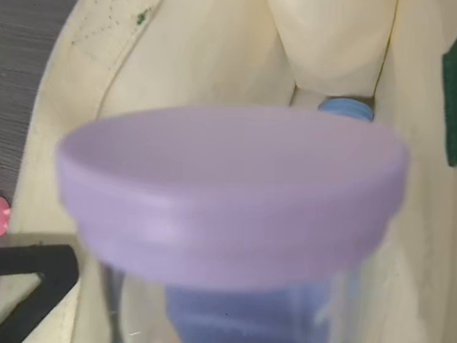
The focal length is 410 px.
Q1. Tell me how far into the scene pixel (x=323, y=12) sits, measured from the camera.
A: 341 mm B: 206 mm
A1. B

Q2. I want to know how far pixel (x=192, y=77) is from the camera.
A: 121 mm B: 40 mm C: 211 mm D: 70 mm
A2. C

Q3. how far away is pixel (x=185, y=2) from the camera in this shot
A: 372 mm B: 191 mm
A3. B

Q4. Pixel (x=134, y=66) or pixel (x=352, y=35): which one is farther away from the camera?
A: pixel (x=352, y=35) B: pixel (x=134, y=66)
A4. A

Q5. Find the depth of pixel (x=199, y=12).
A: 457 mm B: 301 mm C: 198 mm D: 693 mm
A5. C

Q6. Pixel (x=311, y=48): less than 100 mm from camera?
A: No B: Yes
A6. A

